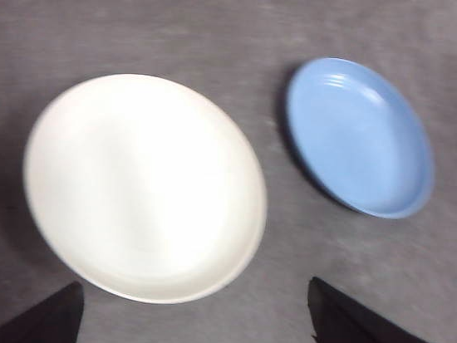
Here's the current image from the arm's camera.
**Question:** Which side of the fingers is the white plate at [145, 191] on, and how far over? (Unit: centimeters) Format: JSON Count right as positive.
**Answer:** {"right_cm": -4.7}

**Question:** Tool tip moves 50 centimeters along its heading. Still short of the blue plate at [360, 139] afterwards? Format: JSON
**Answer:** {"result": false}

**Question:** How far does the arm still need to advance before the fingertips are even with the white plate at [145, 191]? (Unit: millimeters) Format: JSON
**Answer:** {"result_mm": 211}

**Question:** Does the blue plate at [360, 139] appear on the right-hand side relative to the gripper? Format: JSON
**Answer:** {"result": true}

